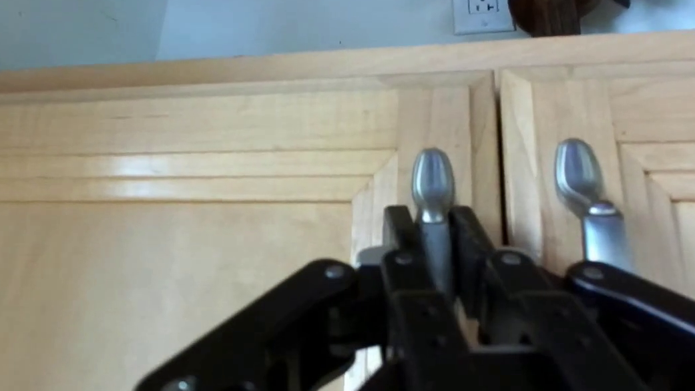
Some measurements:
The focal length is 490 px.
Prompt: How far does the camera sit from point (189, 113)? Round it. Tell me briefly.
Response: The depth of point (189, 113) is 22 cm.

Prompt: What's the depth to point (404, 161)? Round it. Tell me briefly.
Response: Looking through the camera, point (404, 161) is about 19 cm away.

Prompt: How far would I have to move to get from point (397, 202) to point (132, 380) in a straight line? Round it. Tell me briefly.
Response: The real-world distance between point (397, 202) and point (132, 380) is approximately 12 cm.

